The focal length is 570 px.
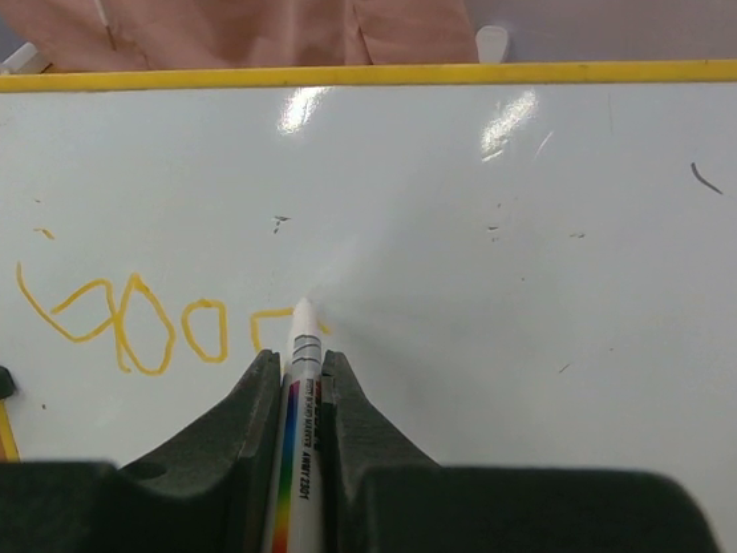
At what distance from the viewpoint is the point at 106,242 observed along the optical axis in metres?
0.20

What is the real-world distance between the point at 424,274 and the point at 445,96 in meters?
0.06

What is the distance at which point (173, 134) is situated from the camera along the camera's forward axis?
0.615 feet

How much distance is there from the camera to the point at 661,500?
0.04 metres

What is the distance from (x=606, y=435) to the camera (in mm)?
205

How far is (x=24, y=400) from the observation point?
0.772 feet

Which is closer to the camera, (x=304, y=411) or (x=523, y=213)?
(x=304, y=411)

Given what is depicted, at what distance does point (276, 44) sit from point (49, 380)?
202 millimetres

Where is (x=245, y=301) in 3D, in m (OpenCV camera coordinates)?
(-0.045, 0.009, 0.206)

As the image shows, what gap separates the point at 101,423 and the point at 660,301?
219 mm

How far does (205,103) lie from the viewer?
18.3 centimetres

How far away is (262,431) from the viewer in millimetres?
94

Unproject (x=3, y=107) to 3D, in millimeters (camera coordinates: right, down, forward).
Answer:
(-127, -59, 190)

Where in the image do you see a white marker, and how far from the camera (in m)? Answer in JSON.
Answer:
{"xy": [298, 434], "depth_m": 0.105}

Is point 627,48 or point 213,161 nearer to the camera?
point 213,161

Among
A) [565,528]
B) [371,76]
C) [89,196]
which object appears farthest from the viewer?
[89,196]

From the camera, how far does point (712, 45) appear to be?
439 millimetres
